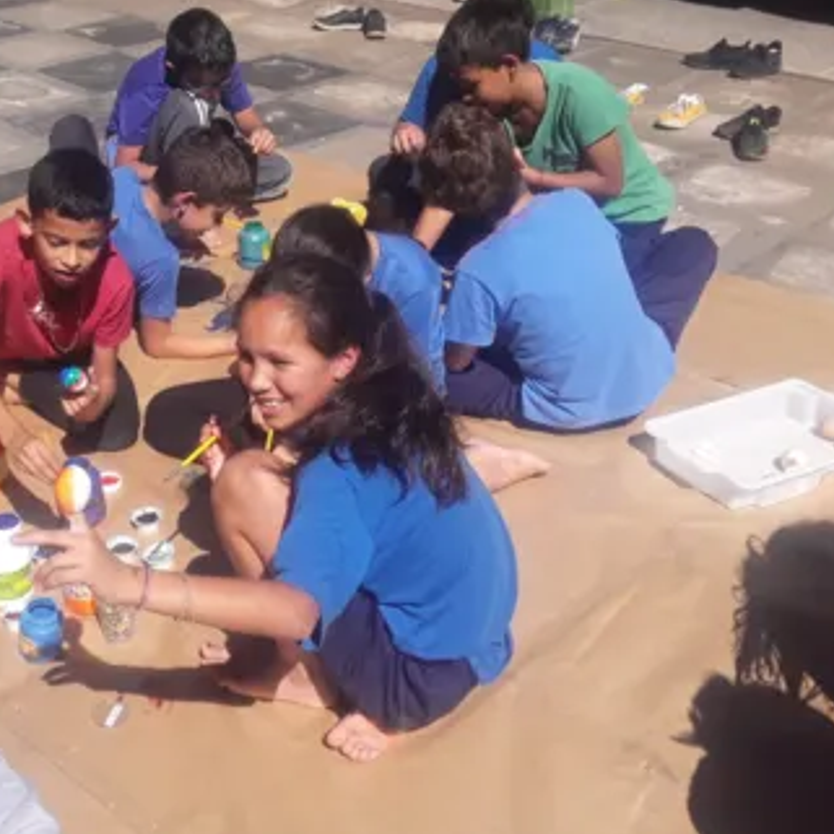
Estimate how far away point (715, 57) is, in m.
7.80
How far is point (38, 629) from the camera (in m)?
3.11
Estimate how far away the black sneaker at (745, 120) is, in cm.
654.3
